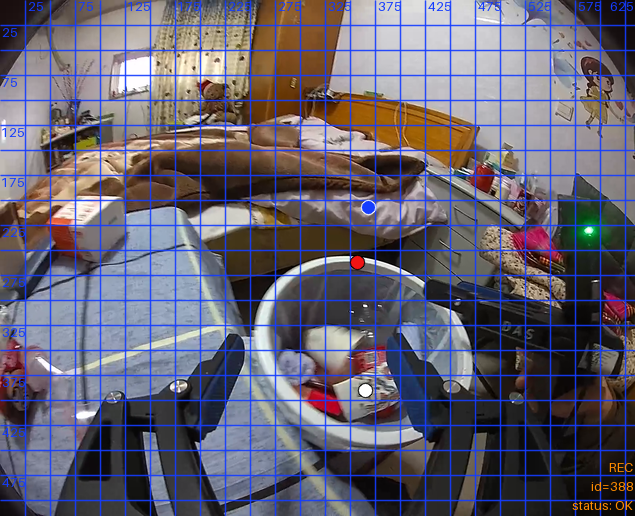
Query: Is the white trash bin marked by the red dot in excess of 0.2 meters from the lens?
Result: yes
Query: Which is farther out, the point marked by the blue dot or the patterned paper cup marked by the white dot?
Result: the point marked by the blue dot
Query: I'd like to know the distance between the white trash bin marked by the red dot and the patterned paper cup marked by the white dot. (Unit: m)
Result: 0.168 meters
